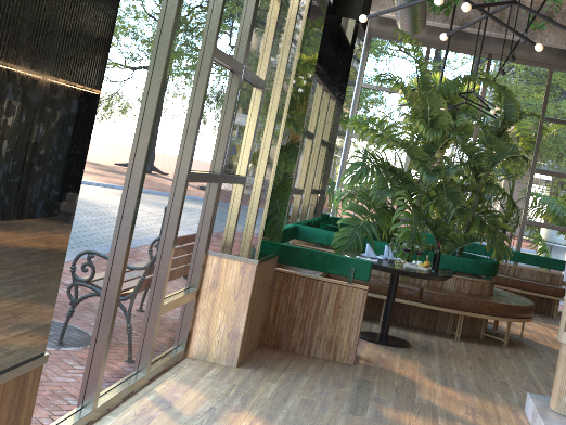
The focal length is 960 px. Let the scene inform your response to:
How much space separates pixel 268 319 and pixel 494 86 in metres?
4.80

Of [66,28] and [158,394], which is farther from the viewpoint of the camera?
[158,394]

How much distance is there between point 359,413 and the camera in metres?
6.46

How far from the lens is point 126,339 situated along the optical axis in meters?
5.75

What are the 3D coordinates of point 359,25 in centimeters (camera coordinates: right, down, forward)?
(88, -215, 1094)

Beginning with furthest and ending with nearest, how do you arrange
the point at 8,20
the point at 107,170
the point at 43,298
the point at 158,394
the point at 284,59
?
the point at 284,59 > the point at 158,394 > the point at 107,170 > the point at 43,298 > the point at 8,20

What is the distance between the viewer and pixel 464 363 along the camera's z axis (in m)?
9.05

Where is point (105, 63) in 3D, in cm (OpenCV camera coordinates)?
(-58, -48, 312)

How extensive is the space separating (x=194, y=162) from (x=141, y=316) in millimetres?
1095

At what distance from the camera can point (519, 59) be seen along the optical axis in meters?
14.7

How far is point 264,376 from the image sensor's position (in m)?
7.00

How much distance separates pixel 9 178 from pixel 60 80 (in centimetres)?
35

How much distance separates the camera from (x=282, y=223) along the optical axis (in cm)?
797

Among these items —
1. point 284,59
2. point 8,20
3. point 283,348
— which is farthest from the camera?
point 283,348

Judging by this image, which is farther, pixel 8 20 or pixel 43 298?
pixel 43 298

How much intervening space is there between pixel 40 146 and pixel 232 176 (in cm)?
434

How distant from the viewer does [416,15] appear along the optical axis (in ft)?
37.3

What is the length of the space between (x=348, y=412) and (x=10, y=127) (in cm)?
433

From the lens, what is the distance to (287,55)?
7.01 metres

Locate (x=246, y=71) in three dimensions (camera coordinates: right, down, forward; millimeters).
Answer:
(-270, -1042, 7055)

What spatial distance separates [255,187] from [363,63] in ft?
27.6

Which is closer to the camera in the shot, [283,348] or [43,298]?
[43,298]

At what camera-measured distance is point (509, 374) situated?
8.92 meters
